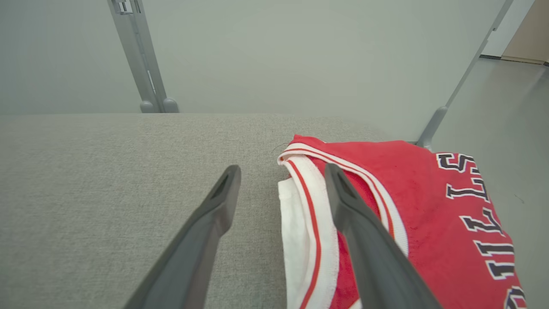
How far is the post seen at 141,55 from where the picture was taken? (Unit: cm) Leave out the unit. 55.5
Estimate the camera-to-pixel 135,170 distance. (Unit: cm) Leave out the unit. 23.6
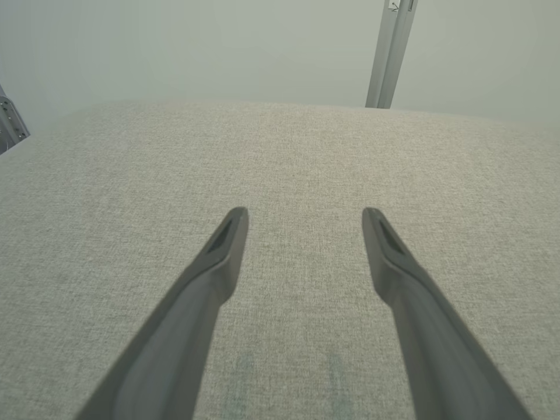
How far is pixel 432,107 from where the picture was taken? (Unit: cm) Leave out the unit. 71.2
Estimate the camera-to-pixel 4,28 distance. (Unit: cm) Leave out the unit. 65.2
